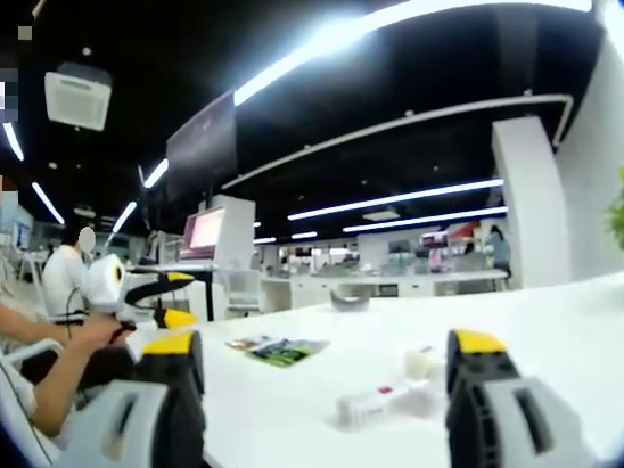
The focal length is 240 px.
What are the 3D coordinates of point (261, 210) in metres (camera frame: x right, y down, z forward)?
(-1.196, -0.561, 5.537)

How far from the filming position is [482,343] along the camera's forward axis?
76 mm

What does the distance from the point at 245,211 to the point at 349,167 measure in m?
2.426

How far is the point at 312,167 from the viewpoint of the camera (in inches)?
167.85

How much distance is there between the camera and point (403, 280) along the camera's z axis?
2.450 m

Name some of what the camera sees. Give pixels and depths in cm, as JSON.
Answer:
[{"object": "white tube", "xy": [377, 403], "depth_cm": 19.2}, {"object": "leaflets", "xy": [280, 351], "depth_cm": 43.9}, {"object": "small jar", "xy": [423, 362], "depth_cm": 26.3}]

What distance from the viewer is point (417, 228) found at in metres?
5.196

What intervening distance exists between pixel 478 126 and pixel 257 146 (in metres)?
3.422

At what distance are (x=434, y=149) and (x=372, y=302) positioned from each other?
11.161 ft

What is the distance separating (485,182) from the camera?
148.89 inches

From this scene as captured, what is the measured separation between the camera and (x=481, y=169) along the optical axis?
3.739m

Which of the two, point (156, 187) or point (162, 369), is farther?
point (156, 187)

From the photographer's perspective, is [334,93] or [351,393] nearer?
[351,393]

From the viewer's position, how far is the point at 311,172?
173.28 inches

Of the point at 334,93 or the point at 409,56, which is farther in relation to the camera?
the point at 334,93

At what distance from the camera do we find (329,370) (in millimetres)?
342

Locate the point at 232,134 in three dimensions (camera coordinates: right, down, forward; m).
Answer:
(-0.290, -0.357, 0.781)

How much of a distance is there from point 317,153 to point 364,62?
1916mm
